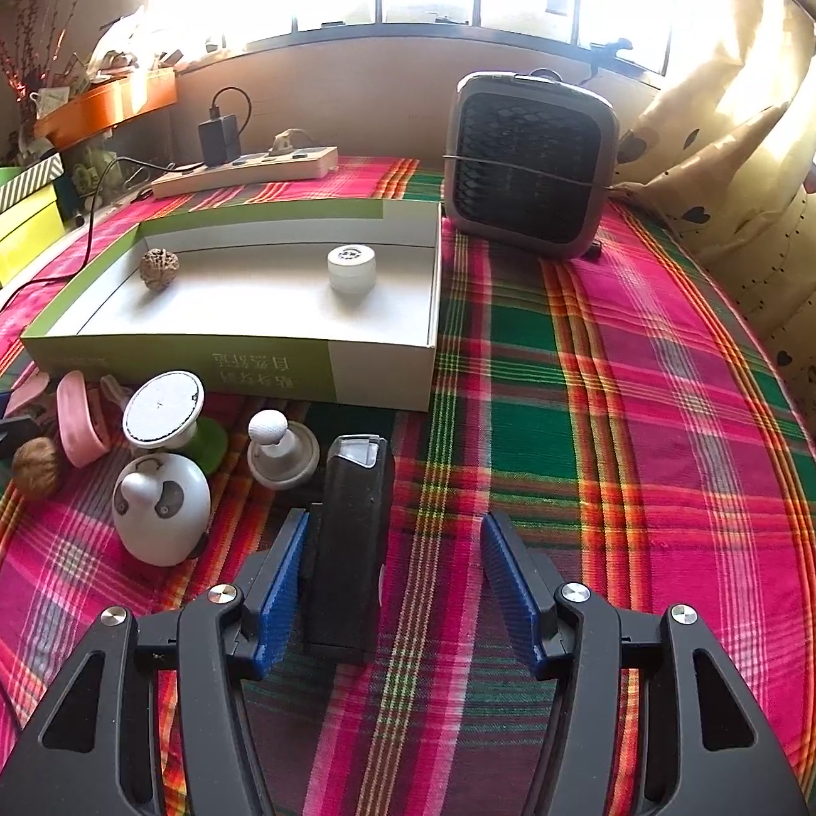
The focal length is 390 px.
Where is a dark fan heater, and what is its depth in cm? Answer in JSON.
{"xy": [529, 162], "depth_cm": 19.8}
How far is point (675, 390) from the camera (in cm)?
17.1
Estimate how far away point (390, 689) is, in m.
0.093
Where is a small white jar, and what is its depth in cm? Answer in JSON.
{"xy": [352, 267], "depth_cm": 19.4}
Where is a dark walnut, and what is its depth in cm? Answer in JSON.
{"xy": [158, 267], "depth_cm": 20.2}
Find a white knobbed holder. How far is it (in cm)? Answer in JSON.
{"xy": [280, 456], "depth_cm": 12.2}
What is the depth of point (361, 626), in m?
0.089
